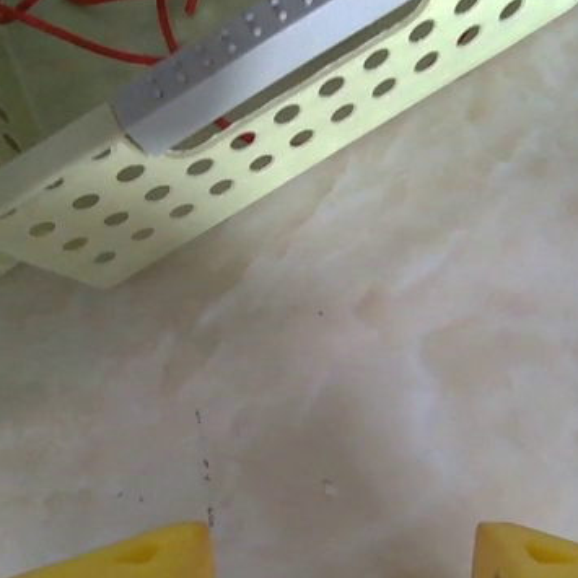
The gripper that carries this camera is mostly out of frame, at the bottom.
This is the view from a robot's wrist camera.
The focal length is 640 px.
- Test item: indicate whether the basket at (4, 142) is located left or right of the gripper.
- Left.
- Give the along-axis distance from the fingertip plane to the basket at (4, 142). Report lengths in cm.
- 15.3 centimeters.
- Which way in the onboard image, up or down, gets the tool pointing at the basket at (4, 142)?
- Up.
